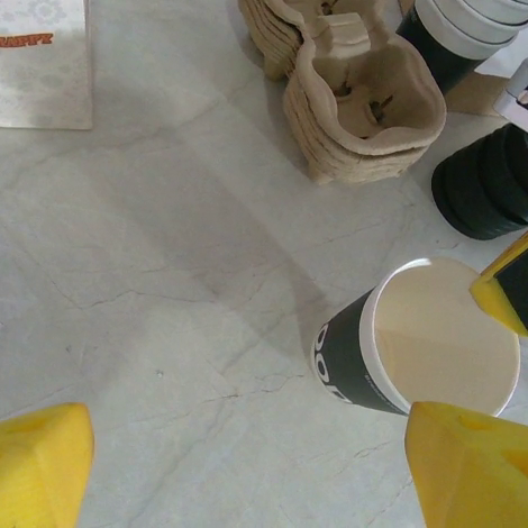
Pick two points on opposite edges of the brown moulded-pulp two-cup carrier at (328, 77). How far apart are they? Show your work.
Physical span ≈ 10.6 cm
Edges: (285, 96), (409, 43)
Span in the image = sqrt((409 - 285)^2 + (96 - 43)^2) = 135 px
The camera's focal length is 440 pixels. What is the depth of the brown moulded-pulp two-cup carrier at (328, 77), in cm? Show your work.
Depth = focal length * physical span / span in the image = 440 * 10.6 / 135 = 34.5 cm
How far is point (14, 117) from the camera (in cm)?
31.2
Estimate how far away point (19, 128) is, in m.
0.325
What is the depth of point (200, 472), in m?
0.281
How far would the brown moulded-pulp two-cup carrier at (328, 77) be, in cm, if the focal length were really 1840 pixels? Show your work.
Depth = focal length * physical span / span in the image = 1840 * 10.6 / 135 = 144.5 cm
